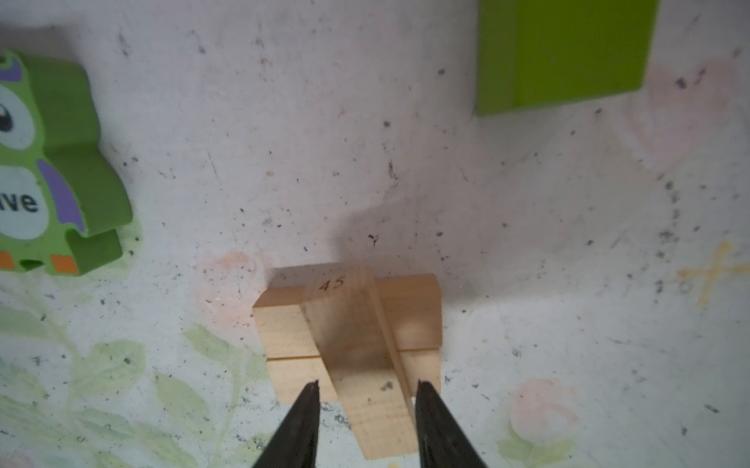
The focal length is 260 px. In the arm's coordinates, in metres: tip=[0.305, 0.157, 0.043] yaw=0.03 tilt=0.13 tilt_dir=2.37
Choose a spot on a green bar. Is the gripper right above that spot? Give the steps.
Green bar: pixel (563, 53)
Spot straight below the gripper: (365, 391)
Offset right in the image ~ 0.045 m
Offset up in the image ~ 0.099 m
Image right, in the arm's axes = (cos(yaw), sin(yaw)) = (cos(0.03), sin(0.03)) = (1.000, 0.030)
Image up, in the arm's axes = (-sin(yaw), cos(yaw)) = (-0.030, 1.000)
Move = offset right * image right + offset up * image up = 0.045 * (1.000, 0.030) + 0.099 * (-0.030, 1.000) = (0.042, 0.100) m
New position = tip + move = (0.305, 0.157) + (0.042, 0.100) = (0.347, 0.257) m
Length of the move = sqrt(0.042**2 + 0.100**2) = 0.108 m
Lined up (within 0.02 m)? 0.108 >= 0.02, so no
